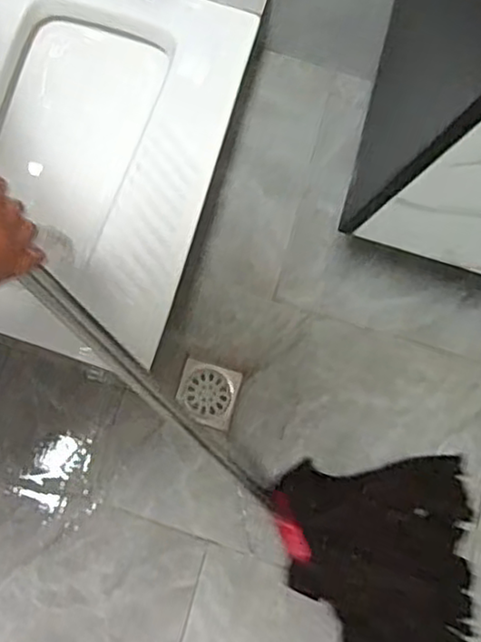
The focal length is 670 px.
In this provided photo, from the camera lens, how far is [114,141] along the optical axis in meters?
1.110

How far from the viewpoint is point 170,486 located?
1120 mm

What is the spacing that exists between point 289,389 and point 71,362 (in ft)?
1.203

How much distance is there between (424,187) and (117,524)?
0.753 metres

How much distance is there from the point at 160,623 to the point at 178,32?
0.918 meters

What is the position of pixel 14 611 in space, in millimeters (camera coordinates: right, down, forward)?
(-351, 434, 1058)

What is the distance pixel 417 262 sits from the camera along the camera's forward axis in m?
1.228

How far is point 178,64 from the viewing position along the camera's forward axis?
101.5 cm

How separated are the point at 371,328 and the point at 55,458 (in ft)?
1.880

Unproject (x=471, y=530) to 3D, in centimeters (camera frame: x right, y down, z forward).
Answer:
(35.6, 31.9, 118.7)

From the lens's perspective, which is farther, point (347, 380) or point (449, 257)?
point (347, 380)

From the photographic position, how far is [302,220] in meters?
1.235

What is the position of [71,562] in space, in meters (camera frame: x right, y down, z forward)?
(-0.272, 0.370, 1.090)

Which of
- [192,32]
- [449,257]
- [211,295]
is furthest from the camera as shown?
[211,295]

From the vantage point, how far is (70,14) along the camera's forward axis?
0.998 m

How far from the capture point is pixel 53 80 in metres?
1.061

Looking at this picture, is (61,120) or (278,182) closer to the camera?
(61,120)

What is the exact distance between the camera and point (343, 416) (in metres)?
1.177

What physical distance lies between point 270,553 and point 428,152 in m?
0.738

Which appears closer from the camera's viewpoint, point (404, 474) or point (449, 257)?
point (449, 257)

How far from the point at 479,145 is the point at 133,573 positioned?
857 millimetres

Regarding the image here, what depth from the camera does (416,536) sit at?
1166mm

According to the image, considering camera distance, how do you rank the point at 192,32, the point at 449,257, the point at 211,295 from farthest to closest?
the point at 211,295
the point at 192,32
the point at 449,257
